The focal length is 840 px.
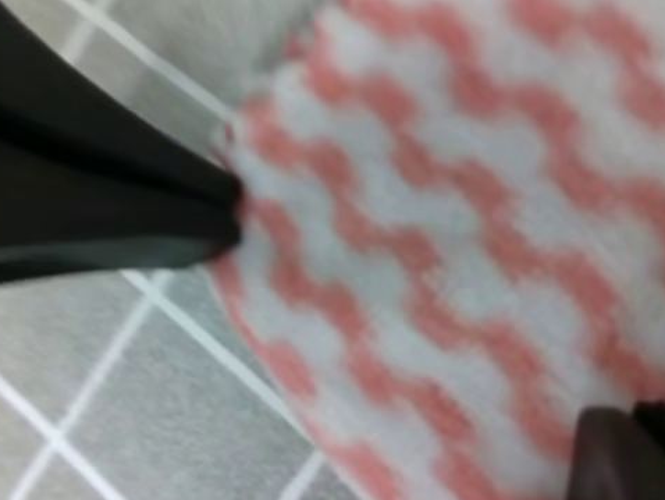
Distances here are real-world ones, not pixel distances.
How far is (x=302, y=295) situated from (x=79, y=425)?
6.2 cm

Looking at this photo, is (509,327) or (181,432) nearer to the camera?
(509,327)

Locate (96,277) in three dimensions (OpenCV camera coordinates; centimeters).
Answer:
(-4.9, 0.6, 17.6)

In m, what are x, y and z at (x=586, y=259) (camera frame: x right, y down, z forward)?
(0.040, 0.002, 0.137)

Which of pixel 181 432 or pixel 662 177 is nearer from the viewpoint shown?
pixel 662 177

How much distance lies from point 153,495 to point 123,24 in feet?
0.316

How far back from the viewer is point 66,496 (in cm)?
17.7

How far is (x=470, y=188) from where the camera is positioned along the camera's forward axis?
0.472 ft

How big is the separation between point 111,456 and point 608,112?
116mm

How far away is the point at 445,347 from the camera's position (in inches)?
5.50

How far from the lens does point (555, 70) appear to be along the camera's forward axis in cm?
14.3

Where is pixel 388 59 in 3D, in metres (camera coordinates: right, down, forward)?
(0.010, -0.033, 0.150)

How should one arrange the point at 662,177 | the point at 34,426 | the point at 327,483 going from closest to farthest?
the point at 662,177, the point at 327,483, the point at 34,426

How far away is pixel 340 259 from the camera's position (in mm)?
148

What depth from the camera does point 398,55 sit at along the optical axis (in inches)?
5.91

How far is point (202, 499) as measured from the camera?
0.165m

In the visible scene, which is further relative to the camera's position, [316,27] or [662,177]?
[316,27]

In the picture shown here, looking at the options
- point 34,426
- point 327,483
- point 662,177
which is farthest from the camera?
point 34,426

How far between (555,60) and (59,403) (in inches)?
4.71

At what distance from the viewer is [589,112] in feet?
0.460

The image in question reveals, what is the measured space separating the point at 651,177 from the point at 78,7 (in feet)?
0.390

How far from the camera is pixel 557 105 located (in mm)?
142
